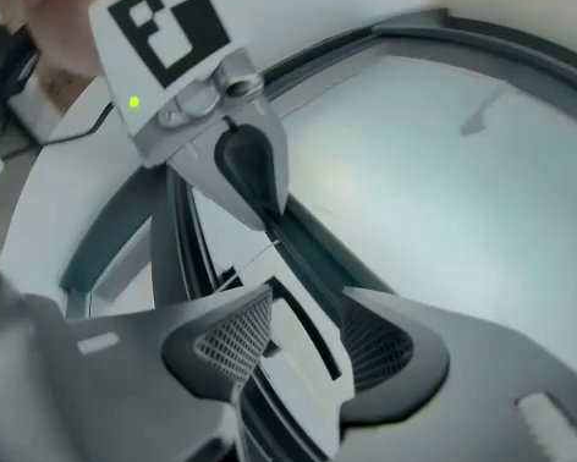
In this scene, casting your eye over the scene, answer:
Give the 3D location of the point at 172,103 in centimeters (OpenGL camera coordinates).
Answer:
(-7.1, 7.1, -8.3)

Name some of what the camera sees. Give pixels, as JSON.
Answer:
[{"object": "window screen", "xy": [463, 196]}, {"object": "bottom rail", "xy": [309, 350]}]

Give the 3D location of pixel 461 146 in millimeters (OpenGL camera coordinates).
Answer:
(269, 122, -192)

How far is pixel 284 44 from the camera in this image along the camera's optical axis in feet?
1.120

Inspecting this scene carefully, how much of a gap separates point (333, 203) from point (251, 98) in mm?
181

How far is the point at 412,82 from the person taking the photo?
11.31 inches

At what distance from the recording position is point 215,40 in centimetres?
6.1

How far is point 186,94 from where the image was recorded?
0.272 feet

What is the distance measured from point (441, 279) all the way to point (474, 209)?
102 mm

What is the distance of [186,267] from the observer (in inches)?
8.61

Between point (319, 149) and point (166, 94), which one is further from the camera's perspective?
point (319, 149)

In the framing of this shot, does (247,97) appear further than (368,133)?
No

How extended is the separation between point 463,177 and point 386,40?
544 mm

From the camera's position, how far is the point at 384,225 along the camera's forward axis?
0.211 metres

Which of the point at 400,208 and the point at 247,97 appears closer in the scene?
the point at 247,97

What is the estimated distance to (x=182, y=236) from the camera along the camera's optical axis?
24.9cm

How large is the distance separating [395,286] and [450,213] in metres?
0.115

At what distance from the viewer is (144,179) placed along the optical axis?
403 mm
